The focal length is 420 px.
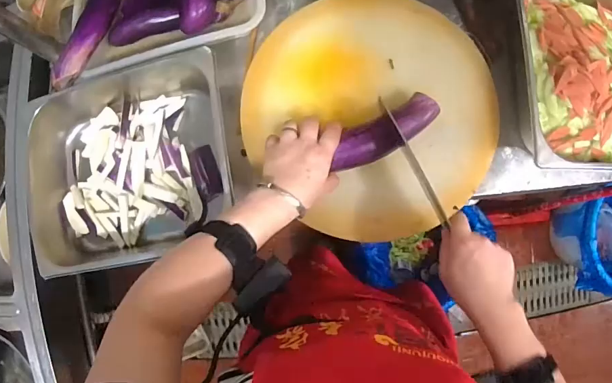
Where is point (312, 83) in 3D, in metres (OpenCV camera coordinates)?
(0.007, -0.153, 0.579)

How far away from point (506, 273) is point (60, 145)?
0.658 m

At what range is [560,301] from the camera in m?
1.334

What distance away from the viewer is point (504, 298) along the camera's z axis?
0.375m

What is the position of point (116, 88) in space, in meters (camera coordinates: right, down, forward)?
(-0.291, -0.157, 0.575)

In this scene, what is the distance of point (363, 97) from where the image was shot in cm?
56.9

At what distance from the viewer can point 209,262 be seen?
1.283 feet

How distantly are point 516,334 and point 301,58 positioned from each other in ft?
1.492

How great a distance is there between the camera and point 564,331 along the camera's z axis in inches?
53.09

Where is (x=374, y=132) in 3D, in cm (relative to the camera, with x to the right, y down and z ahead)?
(8.7, -7.6, 52.7)

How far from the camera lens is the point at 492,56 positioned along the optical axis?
1.843 feet

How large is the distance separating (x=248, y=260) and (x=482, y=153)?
1.163 feet

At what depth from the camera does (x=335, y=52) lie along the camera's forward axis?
1.893 feet

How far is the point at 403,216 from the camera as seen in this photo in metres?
0.549

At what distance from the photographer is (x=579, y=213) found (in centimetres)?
106.8
